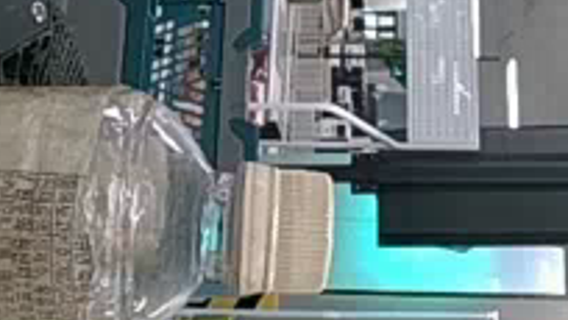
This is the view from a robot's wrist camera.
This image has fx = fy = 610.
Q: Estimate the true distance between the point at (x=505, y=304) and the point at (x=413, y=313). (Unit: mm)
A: 376 millimetres
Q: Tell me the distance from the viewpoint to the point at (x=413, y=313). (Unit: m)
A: 2.051 metres
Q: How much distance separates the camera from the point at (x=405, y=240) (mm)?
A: 1674 millimetres
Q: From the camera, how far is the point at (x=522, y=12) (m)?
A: 6.211 metres
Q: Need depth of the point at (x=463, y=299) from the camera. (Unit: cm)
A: 221.3 centimetres
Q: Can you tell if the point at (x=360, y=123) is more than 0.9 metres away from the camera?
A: yes
